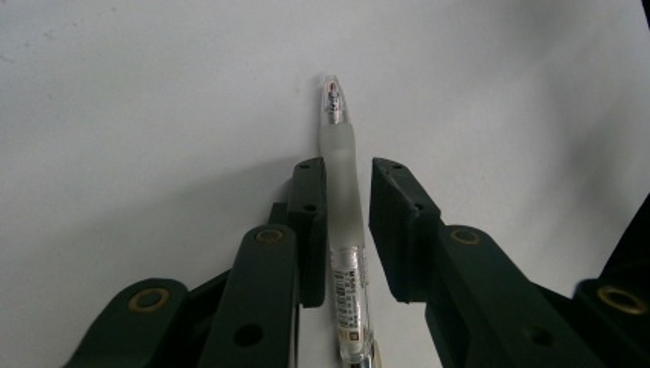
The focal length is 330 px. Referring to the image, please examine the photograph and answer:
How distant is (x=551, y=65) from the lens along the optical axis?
0.636ft

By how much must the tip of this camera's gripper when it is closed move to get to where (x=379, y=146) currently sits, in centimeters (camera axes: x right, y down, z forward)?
(1.1, -1.6, 1.5)

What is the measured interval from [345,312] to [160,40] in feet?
0.30

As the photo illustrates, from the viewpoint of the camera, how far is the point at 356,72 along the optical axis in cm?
12.1

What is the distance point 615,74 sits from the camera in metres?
0.24

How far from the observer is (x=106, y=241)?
0.267ft

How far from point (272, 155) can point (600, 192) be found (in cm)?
23.8

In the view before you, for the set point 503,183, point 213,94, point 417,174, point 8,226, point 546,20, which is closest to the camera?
point 8,226

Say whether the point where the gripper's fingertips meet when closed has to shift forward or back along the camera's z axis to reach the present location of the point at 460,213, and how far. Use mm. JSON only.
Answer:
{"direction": "forward", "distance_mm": 39}

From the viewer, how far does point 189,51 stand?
0.300ft

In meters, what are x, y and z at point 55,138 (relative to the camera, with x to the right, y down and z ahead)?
(-0.062, -0.011, 0.076)

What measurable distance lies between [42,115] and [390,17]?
11.6 cm

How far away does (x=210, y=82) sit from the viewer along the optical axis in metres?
0.10

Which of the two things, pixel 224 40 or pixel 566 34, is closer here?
pixel 224 40

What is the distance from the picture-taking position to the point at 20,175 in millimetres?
73

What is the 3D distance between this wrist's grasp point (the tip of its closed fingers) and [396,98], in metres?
0.04

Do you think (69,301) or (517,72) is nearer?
(69,301)

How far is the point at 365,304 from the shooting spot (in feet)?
0.32

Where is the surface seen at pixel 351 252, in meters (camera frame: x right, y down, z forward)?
(0.008, 0.019, 0.095)

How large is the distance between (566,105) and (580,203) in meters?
0.06

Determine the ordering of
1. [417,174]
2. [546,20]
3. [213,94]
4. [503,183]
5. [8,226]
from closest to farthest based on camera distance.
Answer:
[8,226] → [213,94] → [417,174] → [503,183] → [546,20]

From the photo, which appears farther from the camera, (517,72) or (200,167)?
(517,72)

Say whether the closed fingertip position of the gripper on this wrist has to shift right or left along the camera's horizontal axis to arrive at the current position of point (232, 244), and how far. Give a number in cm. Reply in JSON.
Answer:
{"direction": "left", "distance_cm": 3.7}

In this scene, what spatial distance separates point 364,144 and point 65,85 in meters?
0.09

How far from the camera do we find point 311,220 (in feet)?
0.24

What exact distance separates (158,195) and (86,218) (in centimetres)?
1.7

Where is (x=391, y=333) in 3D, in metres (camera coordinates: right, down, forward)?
(0.026, 0.058, 0.129)
